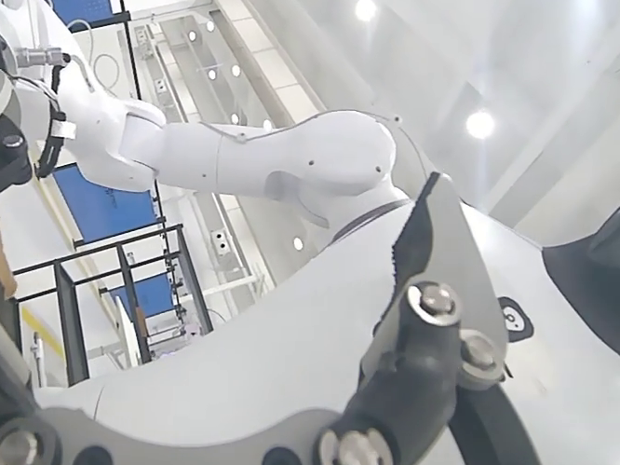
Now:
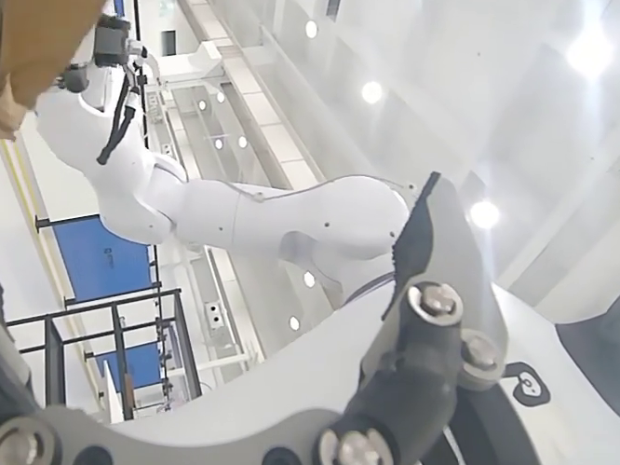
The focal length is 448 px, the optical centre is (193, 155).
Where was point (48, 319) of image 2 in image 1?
[57, 263]
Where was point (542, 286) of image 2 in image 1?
[535, 191]
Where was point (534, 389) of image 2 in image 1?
[518, 324]
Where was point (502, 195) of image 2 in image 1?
[498, 104]
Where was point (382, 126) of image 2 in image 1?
[376, 43]
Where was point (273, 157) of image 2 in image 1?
[267, 84]
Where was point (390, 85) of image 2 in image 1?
out of view
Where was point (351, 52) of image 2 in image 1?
out of view
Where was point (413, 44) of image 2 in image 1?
out of view
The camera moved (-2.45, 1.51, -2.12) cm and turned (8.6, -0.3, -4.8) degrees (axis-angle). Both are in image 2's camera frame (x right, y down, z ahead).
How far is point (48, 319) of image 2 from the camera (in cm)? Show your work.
In image 1: (57, 263)
Lens distortion: small
Corrected for the turn = (57, 263) rotated by (-8.6, 0.3, 4.8) degrees = (41, 325)
Parallax in x = 41 - 48 = -7 px, too small to triangulate
Estimated depth ≈ 223.1 cm
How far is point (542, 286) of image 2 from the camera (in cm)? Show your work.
In image 1: (535, 191)
Lens distortion: too large to triangulate
Estimated depth ≈ 424.6 cm
